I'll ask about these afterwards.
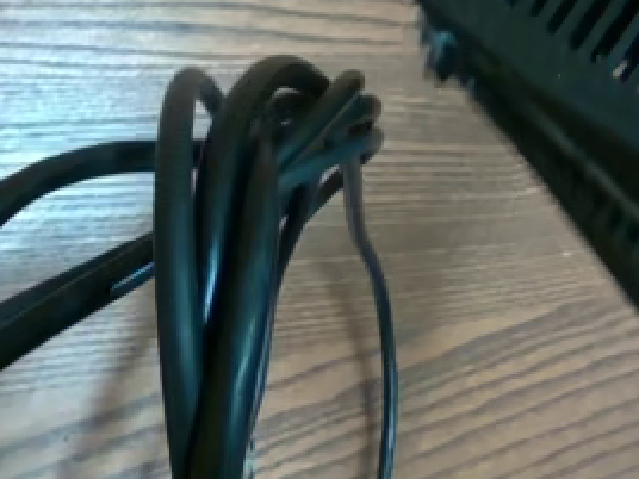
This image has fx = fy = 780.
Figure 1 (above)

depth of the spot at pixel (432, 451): 31 centimetres
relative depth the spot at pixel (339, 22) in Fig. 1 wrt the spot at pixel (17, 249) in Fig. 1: 6 centimetres
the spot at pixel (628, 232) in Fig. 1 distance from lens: 14 centimetres
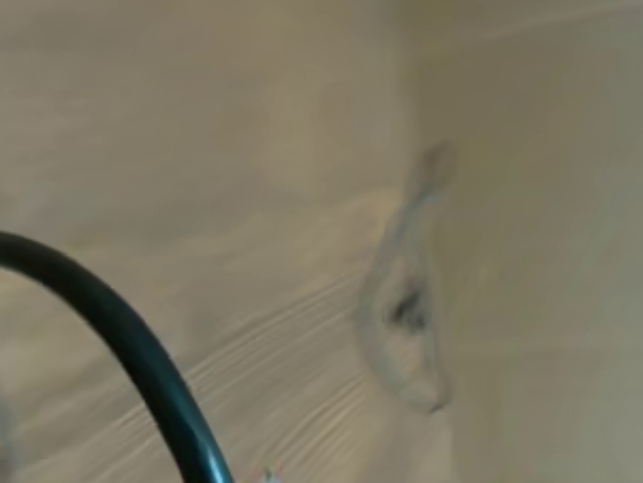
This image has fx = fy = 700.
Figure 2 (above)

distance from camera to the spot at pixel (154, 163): 42 centimetres
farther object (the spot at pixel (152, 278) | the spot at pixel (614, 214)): the spot at pixel (614, 214)
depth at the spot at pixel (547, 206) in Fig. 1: 35 centimetres
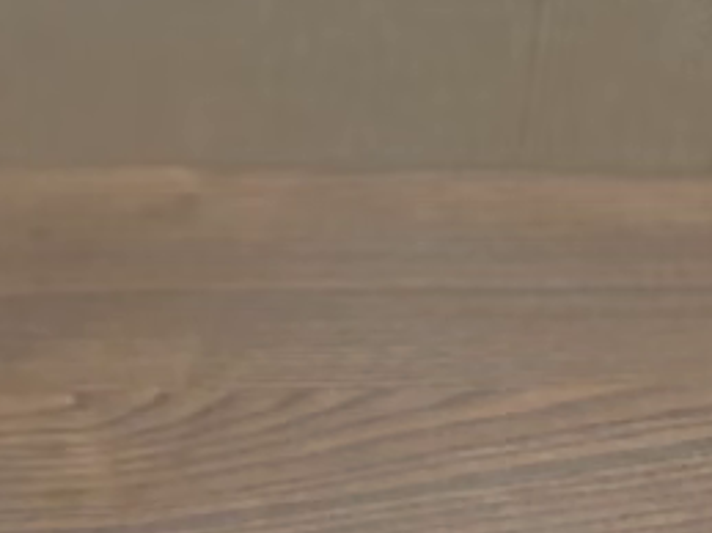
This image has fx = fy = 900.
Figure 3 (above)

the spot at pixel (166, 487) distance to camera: 35 centimetres
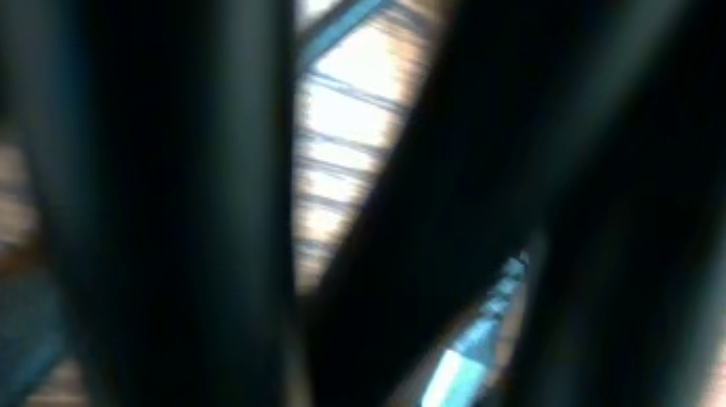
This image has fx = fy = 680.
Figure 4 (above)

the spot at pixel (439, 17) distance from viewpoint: 9 centimetres
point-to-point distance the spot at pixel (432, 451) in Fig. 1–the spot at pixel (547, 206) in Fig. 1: 12 centimetres
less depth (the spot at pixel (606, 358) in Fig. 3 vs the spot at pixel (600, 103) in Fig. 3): the spot at pixel (606, 358) in Fig. 3
